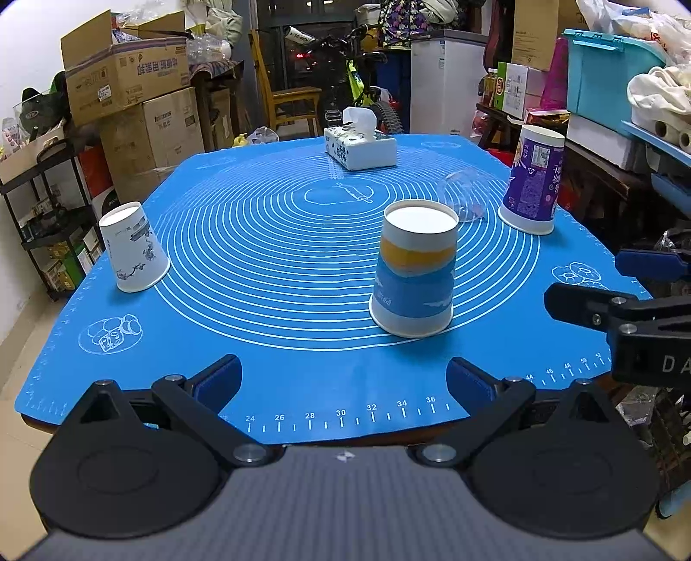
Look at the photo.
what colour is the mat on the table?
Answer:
The mat is blue.
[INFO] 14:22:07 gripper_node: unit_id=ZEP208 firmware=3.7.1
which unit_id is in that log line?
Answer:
ZEP208
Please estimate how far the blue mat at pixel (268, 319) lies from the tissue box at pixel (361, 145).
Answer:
Approximately 0.354 m.
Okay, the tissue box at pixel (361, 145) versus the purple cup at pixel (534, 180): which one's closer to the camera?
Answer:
The purple cup is in front.
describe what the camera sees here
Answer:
A black gripper faces a table covered with a round-patterned mat holding several upside-down cups and a tissue box, with boxes and household clutter around the room.
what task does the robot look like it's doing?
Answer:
Probably picking up or moving cups.
